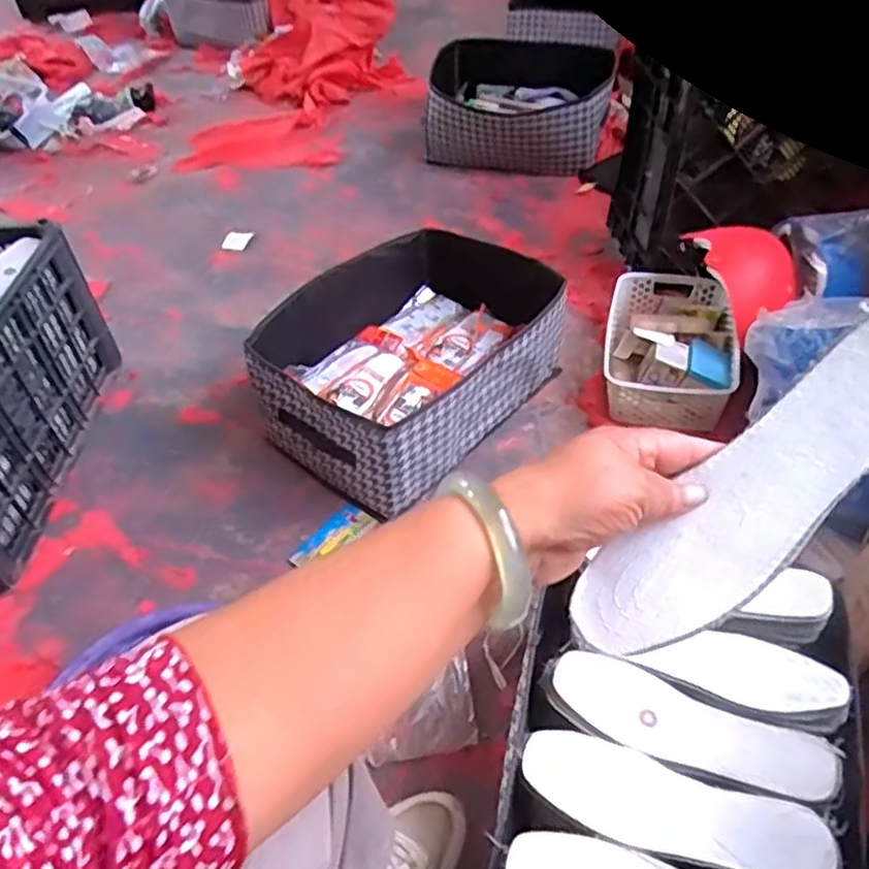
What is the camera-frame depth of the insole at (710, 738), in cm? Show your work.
Edge pixels: (544, 674), (841, 789)
Actual span across the view: about 27.0 cm
Apparent span = sqrt((841 - 544)^2 + (789 - 674)^2) = 318 px
Focal length: about 710 px
Distance from the camera = focal length * actual span / apparent span = 710 * 27.0 / 318 = 60.3 cm
